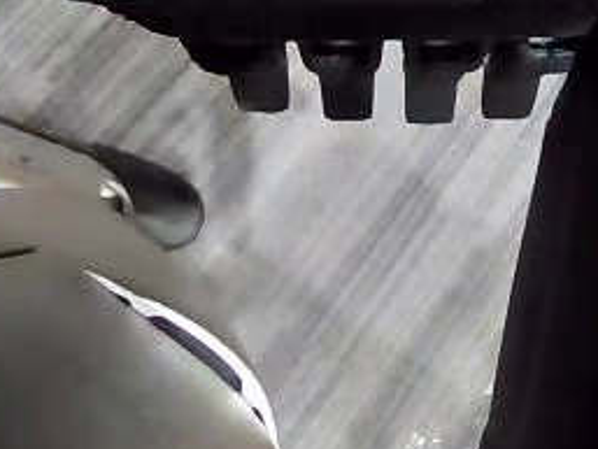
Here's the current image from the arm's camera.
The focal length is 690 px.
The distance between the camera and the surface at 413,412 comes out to 64.2 cm.
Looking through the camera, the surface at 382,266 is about 62.3 cm away.
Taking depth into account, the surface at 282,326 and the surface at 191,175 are 15.0 cm apart.
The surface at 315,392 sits 62.0 cm from the camera.
